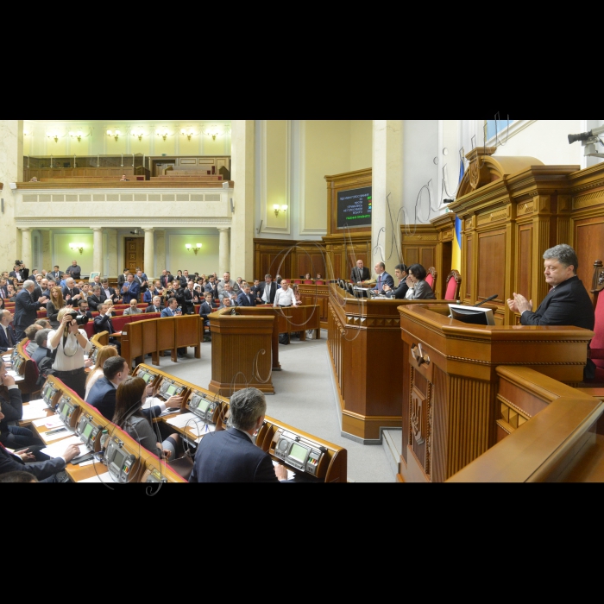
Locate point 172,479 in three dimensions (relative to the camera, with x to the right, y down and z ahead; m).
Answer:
(-0.56, 0.77, 2.11)

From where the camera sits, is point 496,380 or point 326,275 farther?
point 326,275

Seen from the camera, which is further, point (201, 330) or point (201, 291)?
point (201, 291)

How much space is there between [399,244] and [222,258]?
25.0 feet

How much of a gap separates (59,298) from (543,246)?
6.46 metres

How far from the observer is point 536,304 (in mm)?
4465

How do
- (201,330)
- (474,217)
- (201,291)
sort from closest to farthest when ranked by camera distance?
1. (474,217)
2. (201,330)
3. (201,291)

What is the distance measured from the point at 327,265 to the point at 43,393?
40.3ft

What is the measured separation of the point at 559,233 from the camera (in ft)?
14.1

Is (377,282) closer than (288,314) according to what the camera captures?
Yes

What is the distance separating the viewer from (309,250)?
17016mm

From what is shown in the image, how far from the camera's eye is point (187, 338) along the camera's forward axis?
859cm

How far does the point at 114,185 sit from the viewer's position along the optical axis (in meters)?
17.1

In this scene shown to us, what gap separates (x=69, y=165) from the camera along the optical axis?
22031mm

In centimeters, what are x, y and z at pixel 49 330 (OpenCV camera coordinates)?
(-273, 31, 526)

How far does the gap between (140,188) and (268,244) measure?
4895 mm

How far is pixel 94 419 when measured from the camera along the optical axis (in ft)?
9.99

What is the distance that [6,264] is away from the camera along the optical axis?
17.4 m

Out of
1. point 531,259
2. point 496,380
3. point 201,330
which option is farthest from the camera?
point 201,330

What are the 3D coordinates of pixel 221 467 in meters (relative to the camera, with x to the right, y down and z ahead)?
(-0.33, 0.68, 1.99)

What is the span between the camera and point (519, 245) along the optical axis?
16.0 ft

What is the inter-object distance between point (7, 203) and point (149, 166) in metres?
6.21

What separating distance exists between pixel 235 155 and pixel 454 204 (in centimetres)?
1152
